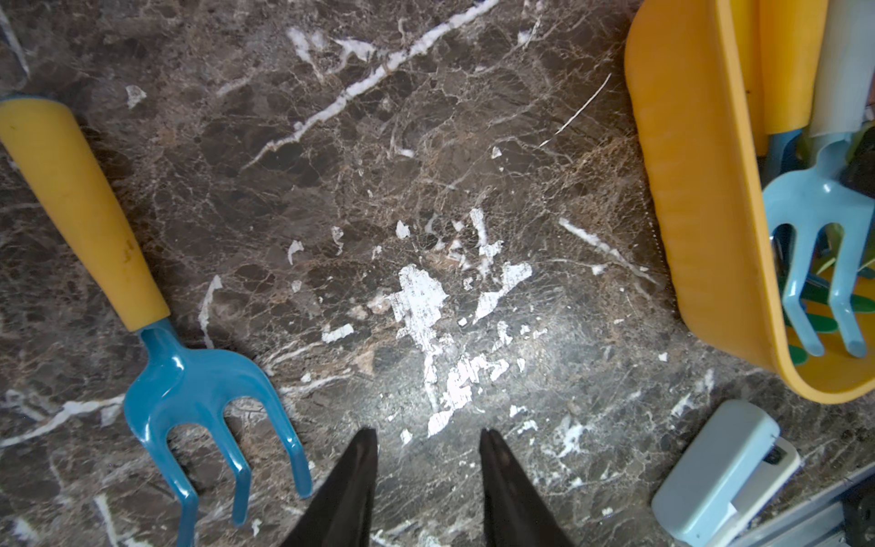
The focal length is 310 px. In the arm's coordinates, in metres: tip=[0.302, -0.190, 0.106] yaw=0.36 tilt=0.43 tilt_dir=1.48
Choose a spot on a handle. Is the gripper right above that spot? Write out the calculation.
Handle: pixel (123, 272)
Spot straight below the gripper: (397, 347)
Error right in the picture ≈ -0.130 m
Error up in the picture ≈ 0.047 m
Picture right, in the arm's axes = (cos(yaw), sin(yaw)) = (cos(0.36), sin(0.36)) = (0.936, 0.352)
Picture up, in the arm's axes = (-sin(yaw), cos(yaw)) = (-0.352, 0.936)
Move = error right × picture right + error up × picture up = -0.130 × (0.936, 0.352) + 0.047 × (-0.352, 0.936) = (-0.138, -0.002) m
Target = tip + move = (0.302, -0.190) + (-0.138, -0.002) = (0.164, -0.192) m
Length of the move = √((-0.138)² + (-0.002)²) = 0.138 m
Lined up (within 0.02 m)? 0.138 ≥ 0.02, so no
